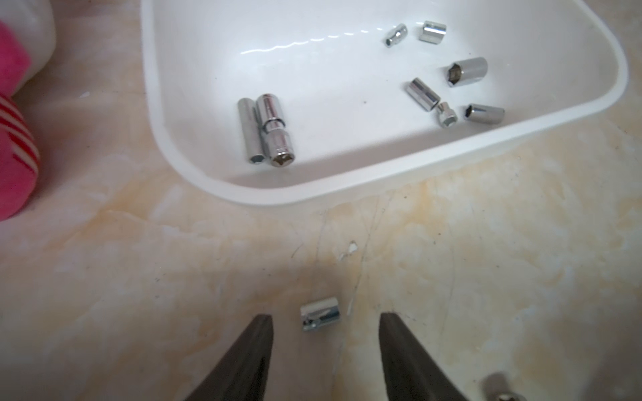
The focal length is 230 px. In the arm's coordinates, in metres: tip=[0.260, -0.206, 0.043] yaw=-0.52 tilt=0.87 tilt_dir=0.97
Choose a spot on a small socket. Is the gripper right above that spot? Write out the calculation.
Small socket: at (320, 313)
Where the gripper would land: (320, 319)
Gap right in the picture ≈ 0.000 m
Gap up in the picture ≈ 0.002 m
Picture right, in the arm's axes = (cos(yaw), sin(yaw)) = (cos(-0.52), sin(-0.52)) = (0.868, -0.497)
Picture up, in the arm's axes = (-sin(yaw), cos(yaw)) = (0.497, 0.868)
Move = gap right · picture right + gap up · picture up = 0.000 · (0.868, -0.497) + 0.002 · (0.497, 0.868) = (0.001, 0.002) m
Goal = tip + move = (0.260, -0.206) + (0.001, 0.002) = (0.261, -0.204) m
Length of the move = √(0.001² + 0.002²) = 0.002 m
Lined up (within 0.02 m)? 0.002 < 0.02, so yes
